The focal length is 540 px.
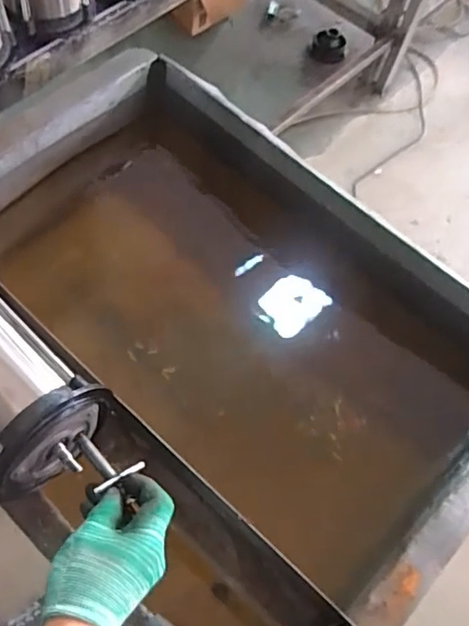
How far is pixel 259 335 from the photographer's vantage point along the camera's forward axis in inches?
33.53

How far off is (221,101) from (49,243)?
335 mm

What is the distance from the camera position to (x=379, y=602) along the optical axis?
0.51 meters

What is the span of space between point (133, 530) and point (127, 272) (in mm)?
539

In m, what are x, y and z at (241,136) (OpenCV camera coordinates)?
(0.002, -0.240, 0.836)

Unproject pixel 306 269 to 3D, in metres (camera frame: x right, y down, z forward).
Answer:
(0.105, -0.056, 0.888)

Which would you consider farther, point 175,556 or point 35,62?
point 35,62

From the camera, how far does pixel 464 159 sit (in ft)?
6.18

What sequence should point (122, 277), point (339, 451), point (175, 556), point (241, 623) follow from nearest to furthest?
point (241, 623) < point (175, 556) < point (339, 451) < point (122, 277)

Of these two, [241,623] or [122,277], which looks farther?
[122,277]

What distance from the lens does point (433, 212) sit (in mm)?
1807

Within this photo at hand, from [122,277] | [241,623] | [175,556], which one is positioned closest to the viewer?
[241,623]

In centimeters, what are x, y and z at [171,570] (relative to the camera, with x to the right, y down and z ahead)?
(-8.4, 34.1, 65.6)

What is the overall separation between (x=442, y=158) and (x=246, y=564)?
5.503 feet

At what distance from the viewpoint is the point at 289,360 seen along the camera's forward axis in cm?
83.5

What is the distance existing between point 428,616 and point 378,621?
80.4 cm

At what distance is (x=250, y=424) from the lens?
0.77m

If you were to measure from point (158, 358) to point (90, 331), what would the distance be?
12.7 cm

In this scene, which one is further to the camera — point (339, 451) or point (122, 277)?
point (122, 277)

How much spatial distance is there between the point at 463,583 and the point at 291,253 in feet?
2.87

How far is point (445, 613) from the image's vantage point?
115.5cm

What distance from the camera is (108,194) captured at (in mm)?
900

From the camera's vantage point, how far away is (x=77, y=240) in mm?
885
